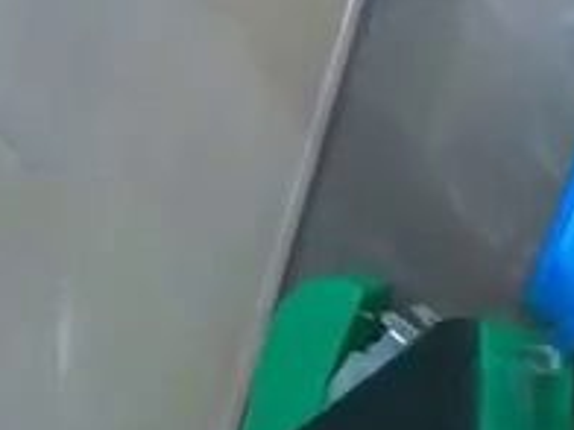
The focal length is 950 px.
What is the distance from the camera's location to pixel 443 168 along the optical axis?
161mm

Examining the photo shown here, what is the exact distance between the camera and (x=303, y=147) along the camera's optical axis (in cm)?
17.2

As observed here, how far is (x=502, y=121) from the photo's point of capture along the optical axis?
0.16m

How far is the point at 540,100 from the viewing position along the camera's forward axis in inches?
6.10

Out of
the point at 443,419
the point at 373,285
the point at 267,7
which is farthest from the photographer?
the point at 267,7

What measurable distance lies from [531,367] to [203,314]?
72mm

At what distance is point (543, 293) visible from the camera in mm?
128

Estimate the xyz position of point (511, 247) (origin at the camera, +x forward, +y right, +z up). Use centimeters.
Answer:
(15.6, 3.7, -0.5)

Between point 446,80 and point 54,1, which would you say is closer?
point 446,80

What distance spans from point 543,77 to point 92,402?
0.10 m

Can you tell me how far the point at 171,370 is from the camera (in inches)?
7.12

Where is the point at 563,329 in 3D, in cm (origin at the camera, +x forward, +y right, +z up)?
(12.7, 3.8, -1.6)

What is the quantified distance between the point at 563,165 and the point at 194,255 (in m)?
0.07

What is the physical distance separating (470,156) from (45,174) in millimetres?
80

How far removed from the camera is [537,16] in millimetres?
156

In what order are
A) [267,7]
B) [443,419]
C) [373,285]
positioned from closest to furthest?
1. [443,419]
2. [373,285]
3. [267,7]

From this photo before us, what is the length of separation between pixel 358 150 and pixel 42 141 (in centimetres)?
6.1

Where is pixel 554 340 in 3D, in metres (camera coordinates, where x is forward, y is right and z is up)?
(0.127, 0.036, -0.017)

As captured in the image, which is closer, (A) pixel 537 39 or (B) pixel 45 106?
(A) pixel 537 39

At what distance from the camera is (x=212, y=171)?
179 millimetres

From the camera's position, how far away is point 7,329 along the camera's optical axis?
0.634ft
